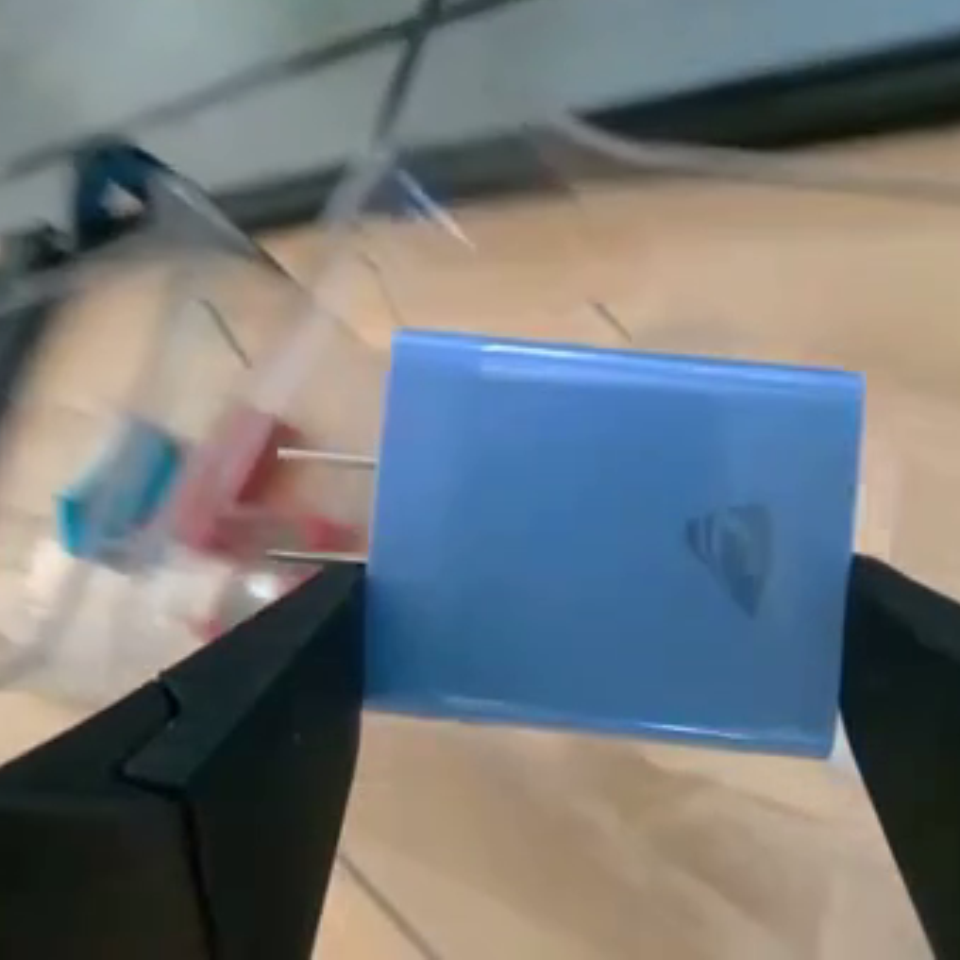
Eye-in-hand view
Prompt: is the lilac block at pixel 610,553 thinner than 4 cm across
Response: No

